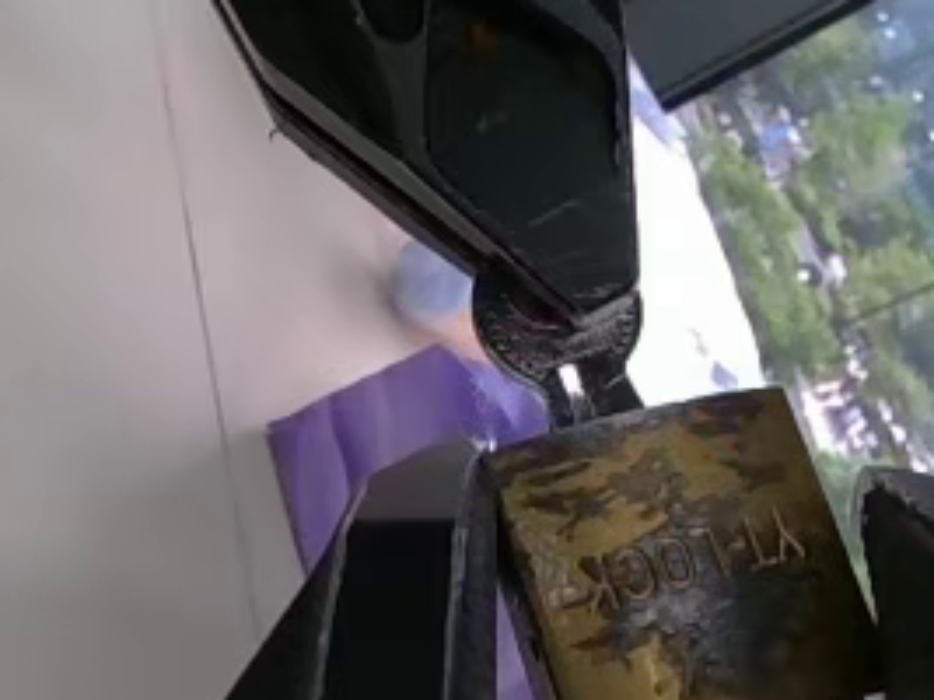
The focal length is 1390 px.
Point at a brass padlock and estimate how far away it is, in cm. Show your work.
Position in the image: (694, 610)
Endpoints: (522, 619), (834, 527)
Apparent size = √((834 - 522)² + (619 - 527)²) = 325 px
Real size ≈ 2.4 cm
Distance from the camera = focal length × real size / apparent size = 1390 × 2.4 / 325 = 10.3 cm
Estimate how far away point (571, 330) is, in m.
0.11
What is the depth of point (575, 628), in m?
0.10
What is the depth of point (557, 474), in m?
0.10
